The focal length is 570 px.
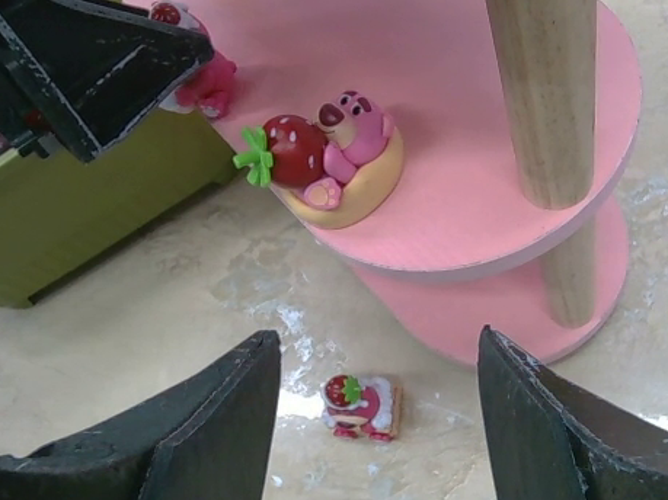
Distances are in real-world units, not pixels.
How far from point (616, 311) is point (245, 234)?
0.33m

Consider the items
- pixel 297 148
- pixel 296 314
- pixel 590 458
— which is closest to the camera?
pixel 590 458

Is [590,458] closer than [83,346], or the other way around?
[590,458]

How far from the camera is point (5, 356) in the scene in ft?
1.97

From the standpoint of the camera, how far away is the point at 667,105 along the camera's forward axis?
0.44 meters

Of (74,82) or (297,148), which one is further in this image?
(74,82)

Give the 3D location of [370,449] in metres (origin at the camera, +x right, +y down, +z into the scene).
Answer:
(0.027, 0.146, 0.413)

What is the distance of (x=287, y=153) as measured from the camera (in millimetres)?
233

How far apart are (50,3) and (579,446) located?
25.3 centimetres

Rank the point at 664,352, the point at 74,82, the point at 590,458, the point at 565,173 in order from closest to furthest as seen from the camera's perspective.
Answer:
the point at 590,458 < the point at 565,173 < the point at 74,82 < the point at 664,352

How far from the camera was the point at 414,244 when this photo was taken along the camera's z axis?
0.25 metres

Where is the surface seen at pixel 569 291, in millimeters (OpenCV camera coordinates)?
(132, 23, 309)

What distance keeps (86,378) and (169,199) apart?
18.4cm

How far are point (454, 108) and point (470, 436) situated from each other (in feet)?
0.77

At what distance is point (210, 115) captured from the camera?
1.092 feet

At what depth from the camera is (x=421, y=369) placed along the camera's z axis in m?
0.42

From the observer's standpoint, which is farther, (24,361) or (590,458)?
(24,361)

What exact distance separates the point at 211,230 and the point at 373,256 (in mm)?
340

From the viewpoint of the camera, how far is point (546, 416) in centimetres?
8.5

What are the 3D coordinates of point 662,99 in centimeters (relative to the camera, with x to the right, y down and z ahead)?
(26.3, -12.1, 44.0)

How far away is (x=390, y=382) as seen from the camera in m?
0.41

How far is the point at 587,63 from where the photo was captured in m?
0.17

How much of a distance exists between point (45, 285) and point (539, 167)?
0.53 m
